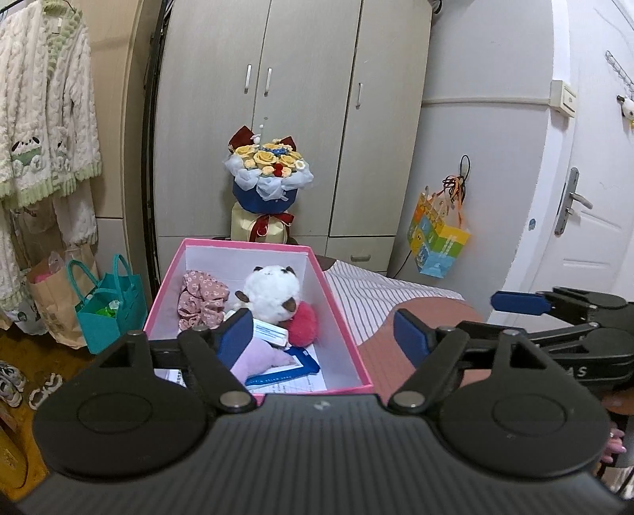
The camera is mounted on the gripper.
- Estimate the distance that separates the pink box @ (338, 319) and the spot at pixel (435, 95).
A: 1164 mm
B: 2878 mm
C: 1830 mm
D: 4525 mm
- A
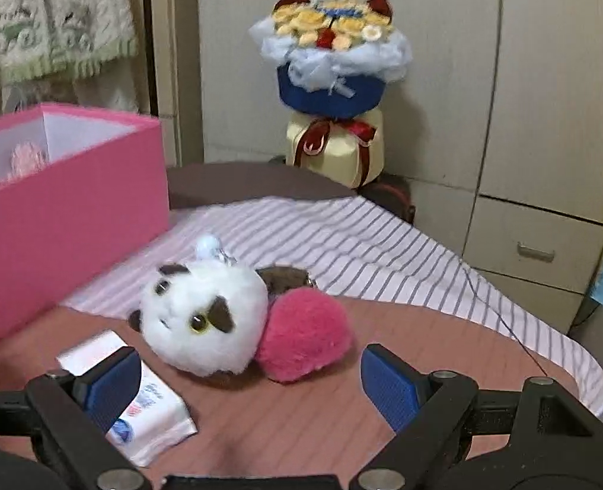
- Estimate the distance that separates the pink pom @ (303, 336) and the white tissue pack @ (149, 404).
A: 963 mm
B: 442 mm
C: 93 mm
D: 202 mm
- C
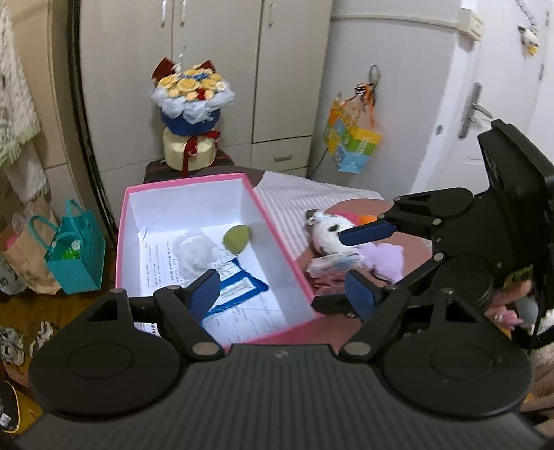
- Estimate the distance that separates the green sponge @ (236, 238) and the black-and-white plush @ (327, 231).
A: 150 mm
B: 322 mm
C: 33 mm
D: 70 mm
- A
